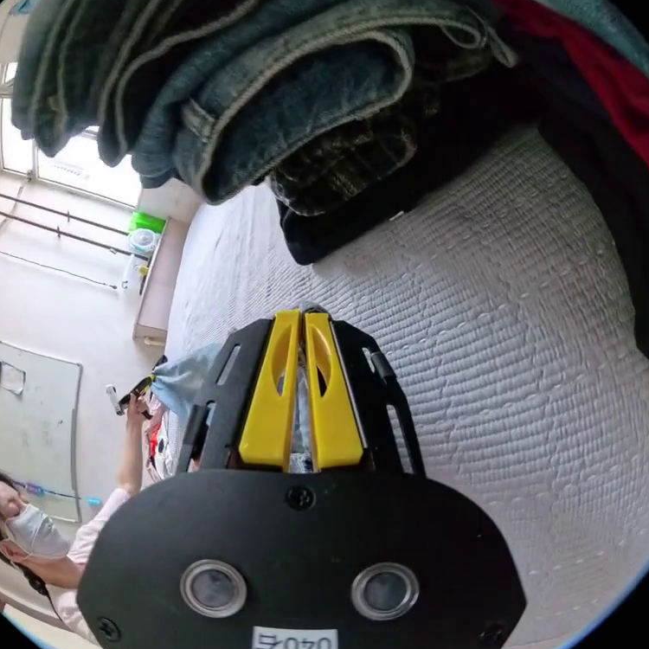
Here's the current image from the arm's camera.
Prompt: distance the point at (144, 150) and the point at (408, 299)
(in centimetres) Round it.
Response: The distance from the point at (144, 150) to the point at (408, 299) is 26 cm.

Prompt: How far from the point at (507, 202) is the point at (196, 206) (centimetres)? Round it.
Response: From the point at (196, 206) to the point at (507, 202) it is 249 cm.

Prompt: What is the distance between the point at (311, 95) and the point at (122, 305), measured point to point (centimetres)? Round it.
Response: The 3D distance between the point at (311, 95) and the point at (122, 305) comes to 250 cm.

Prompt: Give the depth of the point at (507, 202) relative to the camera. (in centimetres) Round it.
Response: The point at (507, 202) appears at a camera distance of 17 cm.

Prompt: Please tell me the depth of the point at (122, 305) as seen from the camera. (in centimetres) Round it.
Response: The scene depth at the point at (122, 305) is 176 cm.

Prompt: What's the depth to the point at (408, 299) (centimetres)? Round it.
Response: The camera is separated from the point at (408, 299) by 24 cm.

